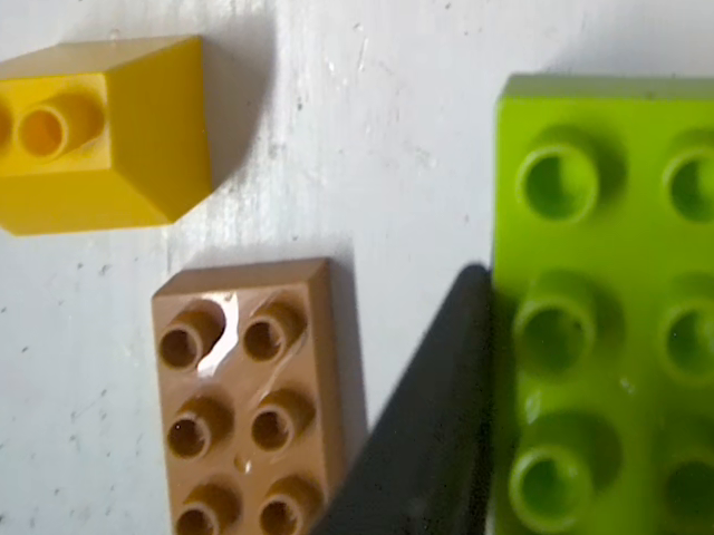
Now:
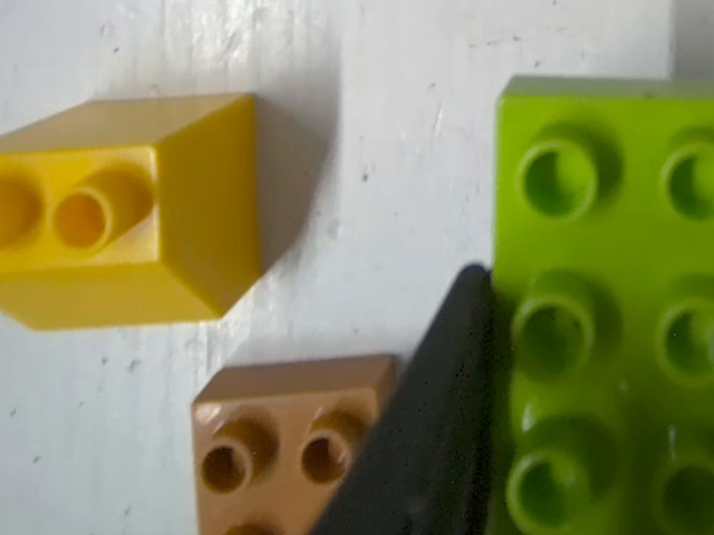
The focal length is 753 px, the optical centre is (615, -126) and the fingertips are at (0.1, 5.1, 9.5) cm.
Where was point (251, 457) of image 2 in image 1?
[201, 339]
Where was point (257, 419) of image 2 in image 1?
[206, 308]
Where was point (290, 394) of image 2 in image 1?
[237, 289]
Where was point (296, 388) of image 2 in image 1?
[242, 285]
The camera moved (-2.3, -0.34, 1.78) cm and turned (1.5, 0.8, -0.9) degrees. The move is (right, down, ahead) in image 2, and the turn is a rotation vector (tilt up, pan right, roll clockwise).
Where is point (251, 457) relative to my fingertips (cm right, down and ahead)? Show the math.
In image 1: (201, 339)
Lens distortion: small
Without the rotation = (201, 339) rotated by (-1.5, -0.8, 0.9) degrees = (172, 364)
Shift in y = 364 - 457 = -93 px
Pixels from centre = 364 - (-126) = 490 px
Depth = (focal length × move down - pixels from centre × move ahead) / shift = (753 × (-0.34) - 490 × 1.78) / (-93) = (-256.02 - 872.2) / (-93) = -1128.22 / (-93) = 12.1 cm
Right of the camera ≈ -5.9 cm
Down from the camera ≈ 8.7 cm
Offset = (right, down, depth) - fingertips = (-5.9, 8.7, 12.1) - (0.1, 5.1, 9.5) = (-6.0, 3.6, 2.6) cm
Between the fingers? no
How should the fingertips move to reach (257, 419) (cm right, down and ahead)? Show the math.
In image 1: (206, 308)
Lens distortion: small
Without the rotation = (206, 308) rotated by (-1.5, -0.8, 0.9) degrees = (179, 331)
Shift in y = 331 - 419 = -88 px
Pixels from centre = 331 - (-126) = 457 px
Depth = (focal length × move down - pixels from centre × move ahead) / shift = (753 × (-0.34) - 457 × 1.78) / (-88) = (-256.02 - 813.46) / (-88) = -1069.48 / (-88) = 12.2 cm
Right of the camera ≈ -5.8 cm
Down from the camera ≈ 8.3 cm
Offset = (right, down, depth) - fingertips = (-5.8, 8.3, 12.2) - (0.1, 5.1, 9.5) = (-5.9, 3.2, 2.7) cm
Between the fingers? no
